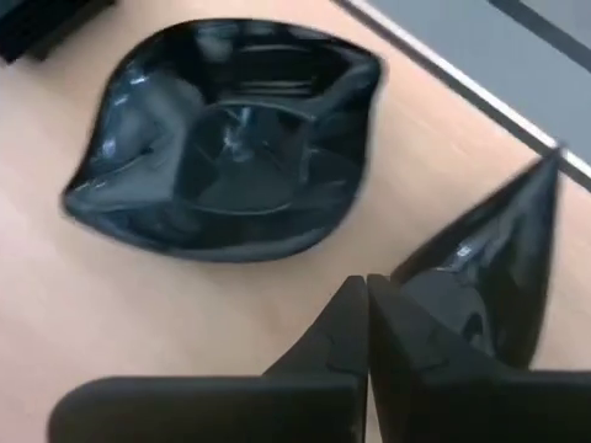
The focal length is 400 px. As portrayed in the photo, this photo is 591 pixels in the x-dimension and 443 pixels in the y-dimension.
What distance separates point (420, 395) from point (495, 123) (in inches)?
5.46

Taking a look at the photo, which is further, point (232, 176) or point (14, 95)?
point (14, 95)

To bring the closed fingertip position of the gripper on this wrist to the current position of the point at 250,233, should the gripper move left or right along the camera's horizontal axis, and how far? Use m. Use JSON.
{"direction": "left", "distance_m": 0.034}

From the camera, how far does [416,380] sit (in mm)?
61

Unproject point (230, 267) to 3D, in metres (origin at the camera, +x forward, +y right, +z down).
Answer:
(0.151, -0.024, 0.017)

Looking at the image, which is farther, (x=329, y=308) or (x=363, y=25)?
(x=363, y=25)

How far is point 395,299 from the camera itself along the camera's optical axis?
0.282 ft

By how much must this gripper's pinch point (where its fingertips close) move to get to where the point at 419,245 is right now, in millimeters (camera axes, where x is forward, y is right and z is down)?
(41, 27, -10)

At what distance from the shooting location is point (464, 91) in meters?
0.17

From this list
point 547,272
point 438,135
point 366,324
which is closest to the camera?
point 366,324

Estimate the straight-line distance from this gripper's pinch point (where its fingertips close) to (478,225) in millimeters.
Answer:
55

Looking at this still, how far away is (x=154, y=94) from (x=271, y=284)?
78 millimetres

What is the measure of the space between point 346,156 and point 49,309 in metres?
0.12

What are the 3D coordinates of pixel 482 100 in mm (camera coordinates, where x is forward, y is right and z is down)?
(165, 80, -52)

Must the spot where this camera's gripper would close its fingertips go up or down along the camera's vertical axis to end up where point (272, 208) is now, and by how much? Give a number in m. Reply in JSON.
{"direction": "up", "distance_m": 0.024}

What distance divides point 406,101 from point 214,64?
0.08m

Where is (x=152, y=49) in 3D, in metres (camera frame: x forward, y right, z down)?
(0.143, -0.049, -0.060)

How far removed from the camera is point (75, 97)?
0.17m

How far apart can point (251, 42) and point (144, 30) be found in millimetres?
59

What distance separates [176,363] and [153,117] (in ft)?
0.28

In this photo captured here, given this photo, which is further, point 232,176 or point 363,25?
point 363,25

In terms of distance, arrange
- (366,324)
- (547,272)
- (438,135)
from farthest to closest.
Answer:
(438,135) → (547,272) → (366,324)

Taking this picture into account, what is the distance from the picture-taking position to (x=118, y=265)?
152 millimetres

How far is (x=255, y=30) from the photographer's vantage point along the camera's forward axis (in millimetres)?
144

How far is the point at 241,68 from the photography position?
149 mm

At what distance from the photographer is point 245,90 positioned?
15.0 centimetres

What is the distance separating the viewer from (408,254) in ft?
0.49
